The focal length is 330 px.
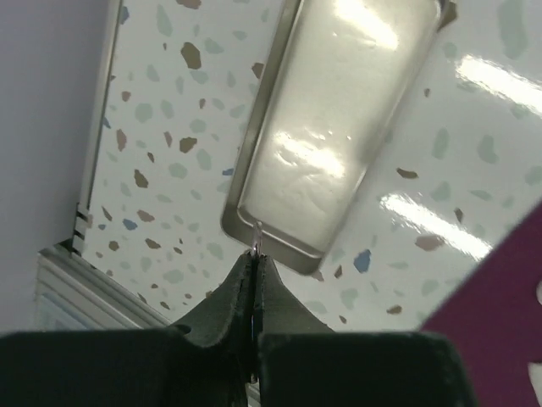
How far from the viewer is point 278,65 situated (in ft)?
0.770

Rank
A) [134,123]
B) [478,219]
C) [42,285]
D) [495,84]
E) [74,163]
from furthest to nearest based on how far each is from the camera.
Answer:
1. [42,285]
2. [74,163]
3. [134,123]
4. [478,219]
5. [495,84]

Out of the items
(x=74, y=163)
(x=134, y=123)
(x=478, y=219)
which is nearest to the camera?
(x=478, y=219)

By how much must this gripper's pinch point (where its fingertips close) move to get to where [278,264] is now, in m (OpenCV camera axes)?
(0.010, 0.027, 0.145)

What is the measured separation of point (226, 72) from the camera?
25.1 cm

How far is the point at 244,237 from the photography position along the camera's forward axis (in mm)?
284

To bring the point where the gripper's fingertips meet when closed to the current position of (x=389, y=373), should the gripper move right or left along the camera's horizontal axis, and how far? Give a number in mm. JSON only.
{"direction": "right", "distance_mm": 19}

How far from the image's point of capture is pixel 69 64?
29.8 cm

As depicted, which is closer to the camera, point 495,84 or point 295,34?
point 495,84

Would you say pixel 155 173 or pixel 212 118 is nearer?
pixel 212 118

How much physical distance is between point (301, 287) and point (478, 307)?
0.450 feet

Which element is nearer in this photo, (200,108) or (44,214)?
(200,108)

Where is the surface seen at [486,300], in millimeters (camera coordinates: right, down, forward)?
(151, 68, 235)

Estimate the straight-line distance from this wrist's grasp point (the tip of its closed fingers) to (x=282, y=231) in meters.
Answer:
0.131

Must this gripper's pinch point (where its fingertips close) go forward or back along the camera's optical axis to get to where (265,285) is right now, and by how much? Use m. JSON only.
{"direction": "back", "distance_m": 0.041}

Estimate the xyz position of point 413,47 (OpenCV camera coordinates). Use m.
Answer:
(0.085, -0.098, 0.201)

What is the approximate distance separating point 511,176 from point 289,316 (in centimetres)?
19.6

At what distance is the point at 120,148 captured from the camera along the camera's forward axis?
0.314 metres

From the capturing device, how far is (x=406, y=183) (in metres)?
0.231

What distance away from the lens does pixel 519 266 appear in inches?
8.64

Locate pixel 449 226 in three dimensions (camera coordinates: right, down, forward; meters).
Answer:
(0.121, 0.014, 0.230)

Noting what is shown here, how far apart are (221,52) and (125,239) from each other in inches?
8.68

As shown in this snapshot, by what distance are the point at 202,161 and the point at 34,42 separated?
16.5cm

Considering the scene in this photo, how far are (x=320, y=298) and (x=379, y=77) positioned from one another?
0.183m

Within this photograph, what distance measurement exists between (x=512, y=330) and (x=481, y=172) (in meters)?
0.119

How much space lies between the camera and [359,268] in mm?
266

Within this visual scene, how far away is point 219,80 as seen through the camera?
0.255 m
